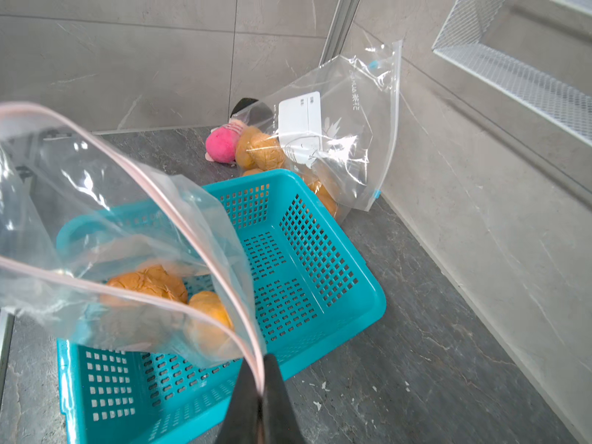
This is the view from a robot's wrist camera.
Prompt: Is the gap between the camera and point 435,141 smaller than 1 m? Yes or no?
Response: yes

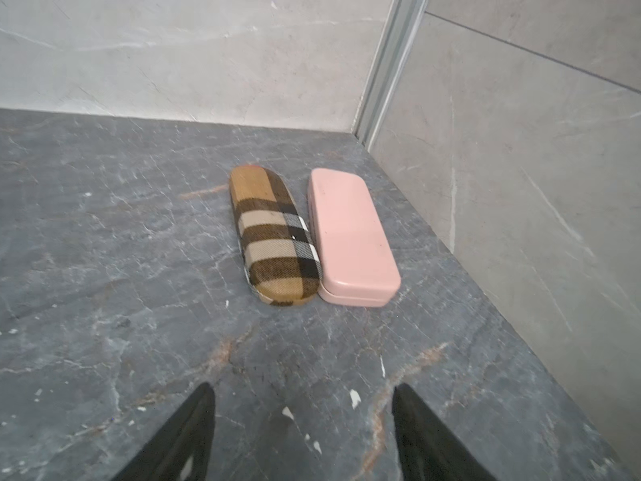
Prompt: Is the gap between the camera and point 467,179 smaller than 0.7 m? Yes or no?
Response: yes

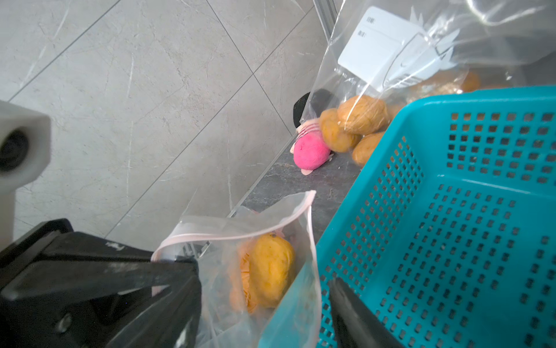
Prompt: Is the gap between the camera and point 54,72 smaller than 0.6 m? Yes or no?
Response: yes

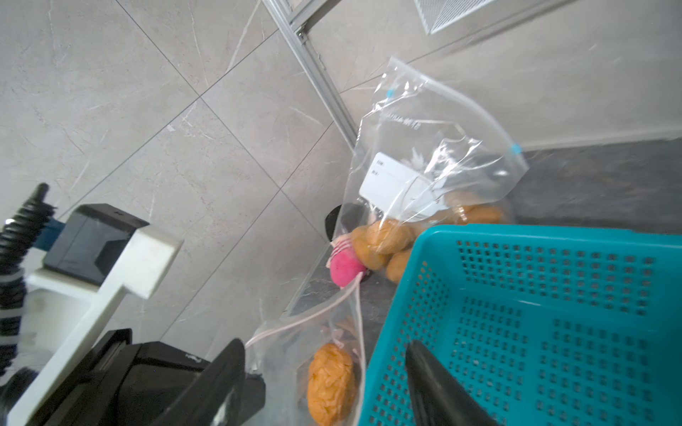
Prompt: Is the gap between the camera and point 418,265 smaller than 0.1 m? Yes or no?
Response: no

